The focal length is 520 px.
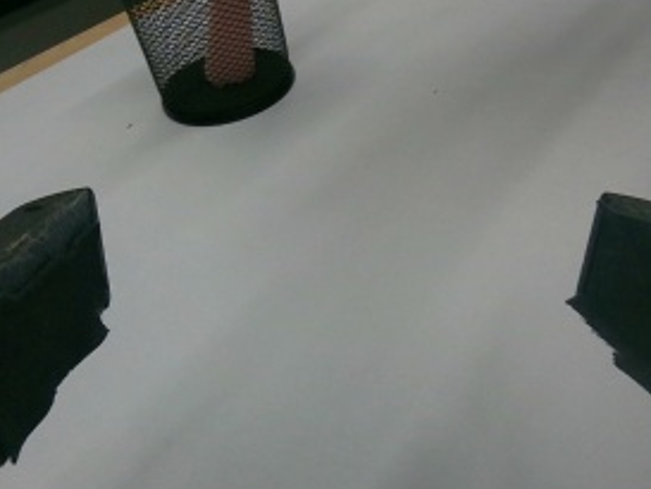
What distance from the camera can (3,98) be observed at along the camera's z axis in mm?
363

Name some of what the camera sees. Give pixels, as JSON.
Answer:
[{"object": "black mesh cup", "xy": [211, 39]}]

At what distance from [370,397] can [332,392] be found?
0.47 inches

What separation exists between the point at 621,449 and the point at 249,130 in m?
0.219

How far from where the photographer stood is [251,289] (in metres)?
0.199

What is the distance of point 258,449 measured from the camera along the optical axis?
15.4cm

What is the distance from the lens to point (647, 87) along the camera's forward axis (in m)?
0.255

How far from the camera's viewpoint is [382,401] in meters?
0.160

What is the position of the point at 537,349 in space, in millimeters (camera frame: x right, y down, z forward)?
(66, 33, 165)

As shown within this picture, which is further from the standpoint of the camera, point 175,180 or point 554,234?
point 175,180

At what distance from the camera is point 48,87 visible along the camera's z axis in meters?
0.366

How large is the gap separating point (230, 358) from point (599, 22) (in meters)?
0.289

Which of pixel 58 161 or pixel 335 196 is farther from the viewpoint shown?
pixel 58 161

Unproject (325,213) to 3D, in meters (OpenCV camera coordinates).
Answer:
(0.000, -0.013, 0.224)

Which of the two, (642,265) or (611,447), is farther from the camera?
(611,447)

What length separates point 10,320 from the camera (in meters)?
0.069

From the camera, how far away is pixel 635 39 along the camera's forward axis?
0.288 m

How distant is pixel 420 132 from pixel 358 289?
0.102 metres
